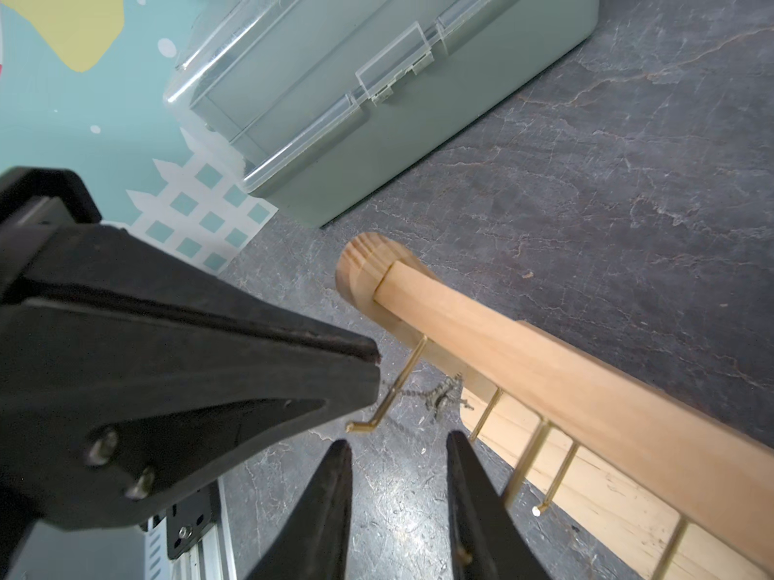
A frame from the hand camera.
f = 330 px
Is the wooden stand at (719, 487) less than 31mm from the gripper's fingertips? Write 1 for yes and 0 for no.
0
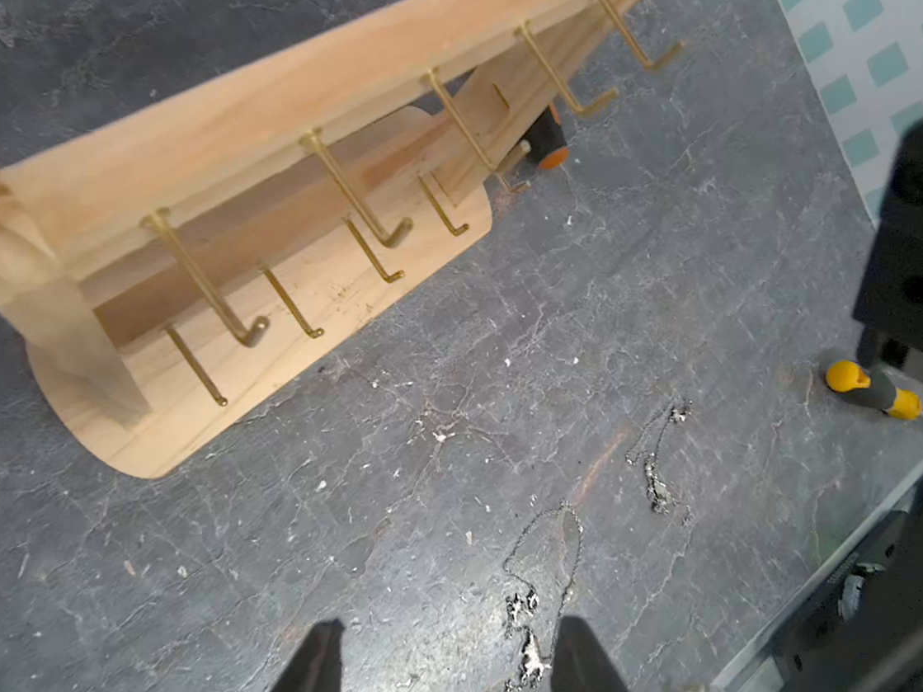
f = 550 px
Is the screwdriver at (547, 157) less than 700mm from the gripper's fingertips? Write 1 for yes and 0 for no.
1
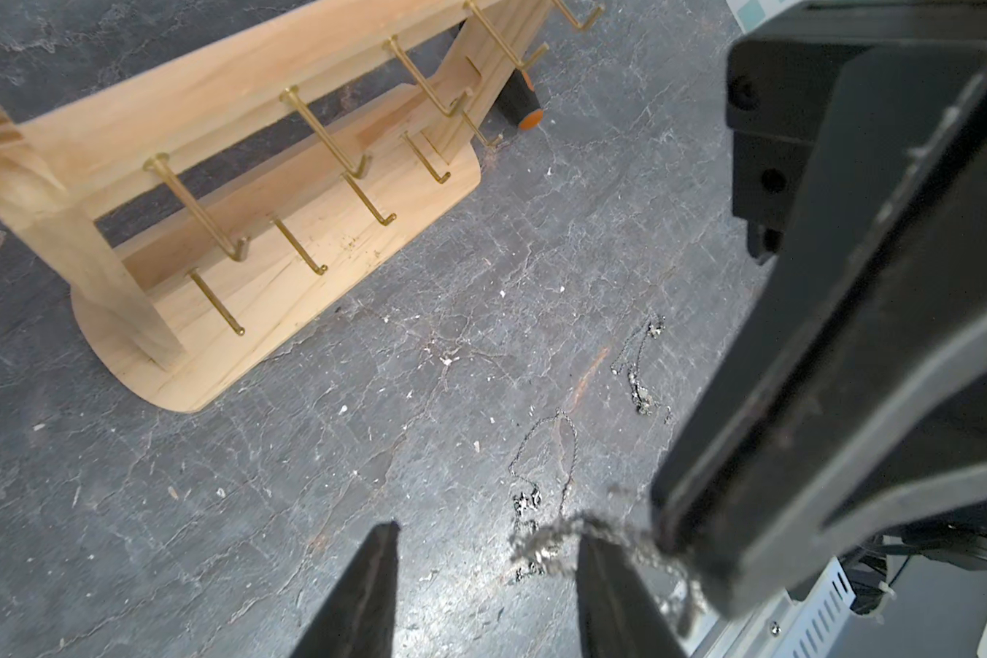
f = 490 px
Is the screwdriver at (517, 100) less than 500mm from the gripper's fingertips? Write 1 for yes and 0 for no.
1
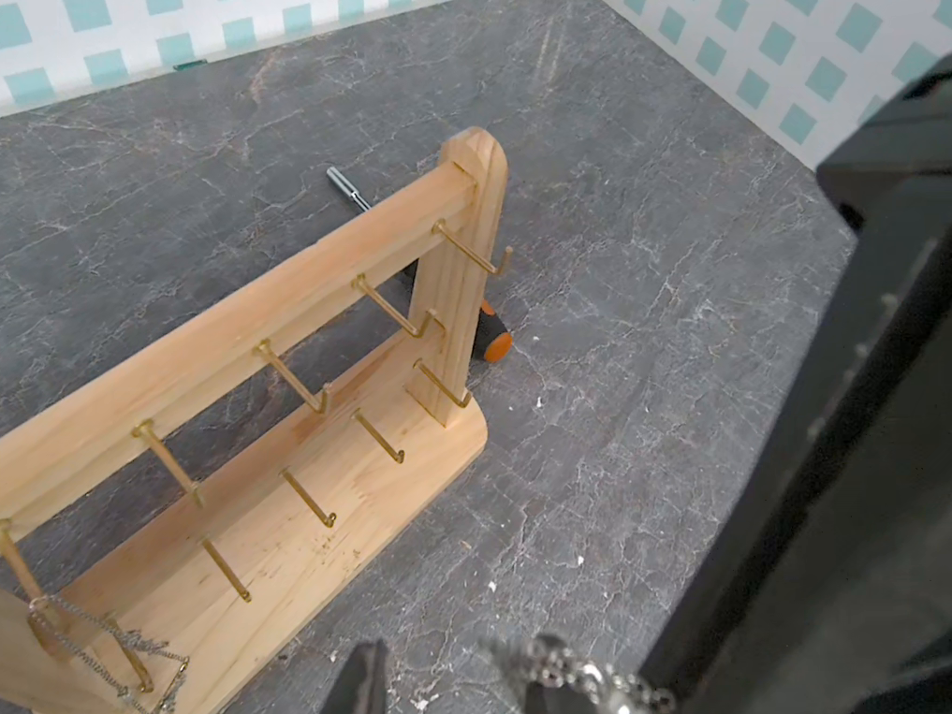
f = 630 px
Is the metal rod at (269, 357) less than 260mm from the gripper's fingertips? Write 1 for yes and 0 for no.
1
